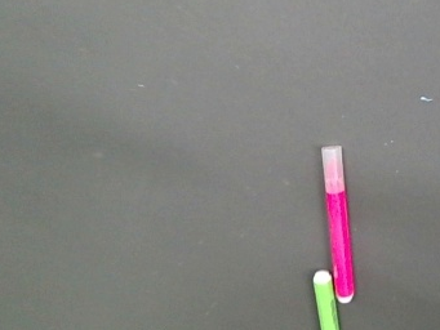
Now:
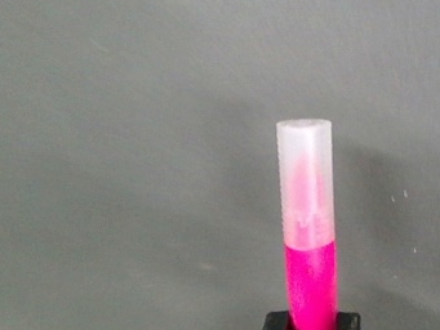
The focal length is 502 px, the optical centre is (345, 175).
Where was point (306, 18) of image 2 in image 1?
[343, 54]
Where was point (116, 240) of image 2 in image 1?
[239, 169]
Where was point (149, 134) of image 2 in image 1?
[260, 112]
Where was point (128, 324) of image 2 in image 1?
[242, 217]
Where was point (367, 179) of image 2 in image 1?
[373, 134]
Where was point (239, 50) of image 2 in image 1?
[309, 69]
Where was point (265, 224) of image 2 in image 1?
[320, 159]
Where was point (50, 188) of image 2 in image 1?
[205, 141]
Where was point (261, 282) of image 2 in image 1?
[316, 191]
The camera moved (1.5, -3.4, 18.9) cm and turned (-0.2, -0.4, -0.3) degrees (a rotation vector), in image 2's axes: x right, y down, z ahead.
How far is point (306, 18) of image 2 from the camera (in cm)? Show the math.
In image 1: (343, 54)
Lens distortion: small
With the camera's turn undone = (343, 54) rotated by (0.2, 0.4, 0.3) degrees = (347, 52)
Shift in x = 347 - 306 = 41 px
Pixels from centre = 347 - 345 = 2 px
Depth = (focal length * move right - pixels from centre * move ahead) / shift = (502 * 1.5 - 2 * 18.9) / 41 = (753 - 37.8) / 41 = 715.2 / 41 = 17.4 cm
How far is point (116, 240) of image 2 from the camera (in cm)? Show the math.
In image 1: (239, 169)
Lens distortion: small
With the camera's turn undone = (239, 169) rotated by (0.2, 0.4, 0.3) degrees = (243, 167)
Shift in x = 243 - 116 = 127 px
Pixels from centre = 243 - 345 = -102 px
Depth = (focal length * move right - pixels from centre * move ahead) / shift = (502 * 1.5 - (-102) * 18.9) / 127 = (753 - (-1927.8)) / 127 = 2680.8 / 127 = 21.1 cm
